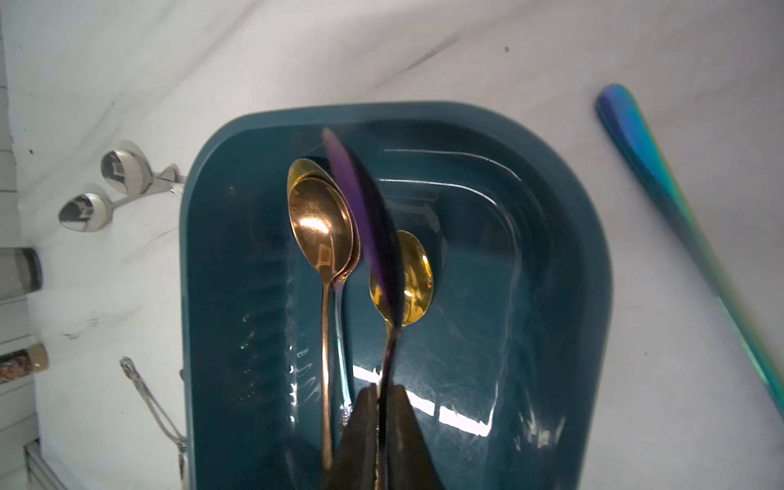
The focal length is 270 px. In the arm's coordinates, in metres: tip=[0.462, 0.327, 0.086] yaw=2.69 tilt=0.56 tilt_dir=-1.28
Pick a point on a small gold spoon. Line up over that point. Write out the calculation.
Small gold spoon: at (417, 276)
Spot straight below the gripper: (427, 336)
Offset right in the picture: about 0.000 m
Offset up in the picture: about 0.035 m
Picture right, in the arm's axes = (cos(yaw), sin(yaw)) = (cos(2.69), sin(2.69)) = (-0.900, 0.436)
Picture up, in the arm's axes = (-sin(yaw), cos(yaw)) = (-0.436, -0.900)
Move = offset right * picture right + offset up * picture up = 0.000 * (-0.900, 0.436) + 0.035 * (-0.436, -0.900) = (-0.015, -0.032) m
Goal = tip + move = (0.462, 0.327) + (-0.015, -0.032) = (0.447, 0.295) m
Distance to move = sqrt((-0.015)^2 + (-0.032)^2) = 0.035 m
Lined up to begin with (within 0.02 m)? 0.035 >= 0.02, so no
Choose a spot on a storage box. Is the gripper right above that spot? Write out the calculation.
Storage box: at (212, 296)
Spot straight below the gripper: (427, 336)
Offset right in the picture: about -0.101 m
Offset up in the picture: about 0.023 m
Picture right, in the arm's axes = (cos(yaw), sin(yaw)) = (cos(2.69), sin(2.69)) = (-0.900, 0.436)
Picture up, in the arm's axes = (-sin(yaw), cos(yaw)) = (-0.436, -0.900)
Move = offset right * picture right + offset up * picture up = -0.101 * (-0.900, 0.436) + 0.023 * (-0.436, -0.900) = (0.081, -0.065) m
Goal = tip + move = (0.462, 0.327) + (0.081, -0.065) = (0.543, 0.262) m
Distance to move = sqrt(0.081^2 + (-0.065)^2) = 0.104 m
Lined up (within 0.02 m)? 0.104 >= 0.02, so no
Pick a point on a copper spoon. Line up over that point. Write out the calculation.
Copper spoon: at (317, 225)
Spot straight below the gripper: (427, 336)
Offset right in the picture: about -0.051 m
Offset up in the picture: about 0.057 m
Picture right, in the arm's axes = (cos(yaw), sin(yaw)) = (cos(2.69), sin(2.69)) = (-0.900, 0.436)
Picture up, in the arm's axes = (-sin(yaw), cos(yaw)) = (-0.436, -0.900)
Move = offset right * picture right + offset up * picture up = -0.051 * (-0.900, 0.436) + 0.057 * (-0.436, -0.900) = (0.021, -0.074) m
Goal = tip + move = (0.462, 0.327) + (0.021, -0.074) = (0.483, 0.253) m
Distance to move = sqrt(0.021^2 + (-0.074)^2) = 0.077 m
Lined up to begin with (within 0.02 m)? 0.077 >= 0.02, so no
